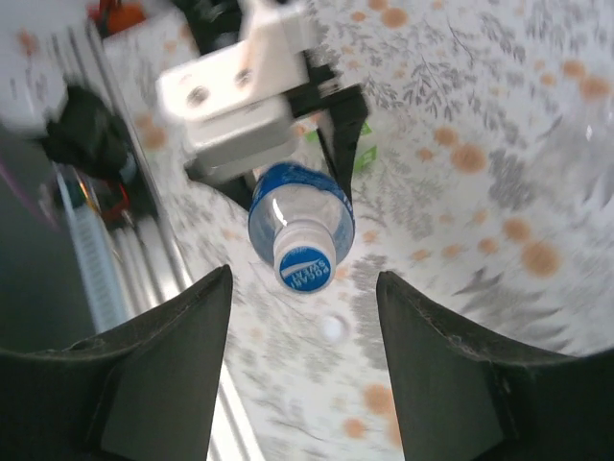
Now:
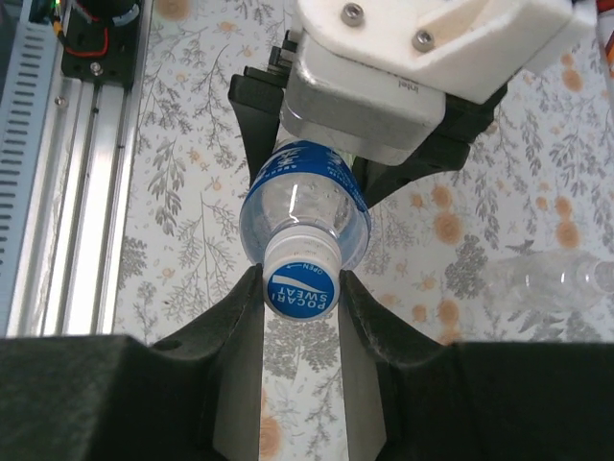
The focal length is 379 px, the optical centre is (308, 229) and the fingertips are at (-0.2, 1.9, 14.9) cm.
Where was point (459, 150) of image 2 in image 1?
[353, 103]
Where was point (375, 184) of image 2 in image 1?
[337, 161]
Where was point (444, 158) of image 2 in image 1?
[350, 115]
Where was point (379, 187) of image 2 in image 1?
[340, 162]
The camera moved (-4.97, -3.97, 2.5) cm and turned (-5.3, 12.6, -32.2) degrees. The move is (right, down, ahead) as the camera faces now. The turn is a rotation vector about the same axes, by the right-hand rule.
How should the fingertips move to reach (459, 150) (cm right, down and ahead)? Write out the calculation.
In image 1: (353, 103)
Lens distortion: small
Corrected for the turn = (353, 103) rotated by (5.3, -12.6, 32.2) degrees = (344, 89)
Disparity in x = 344 - 459 = -115 px
Pixels from centre = 344 - 308 = 36 px
Depth = (focal length × move right - pixels from centre × move ahead) / disparity = (379 × (-4.97) - 36 × 2.5) / (-115) = (-1883.63 - 90) / (-115) = -1973.63 / (-115) = 17.2 cm
Right of the camera = (x - centre x) × depth / focal length = (459 - 308) × 17.2 / 379 = 6.9 cm
Down from the camera = (y - centre y) × depth / focal length = (150 - 229) × 17.2 / 379 = -3.6 cm
Offset = (right, down, depth) - fingertips = (6.9, -3.6, 17.2) - (-0.2, 1.9, 14.9) = (7.1, -5.5, 2.3) cm
Between the fingers? no
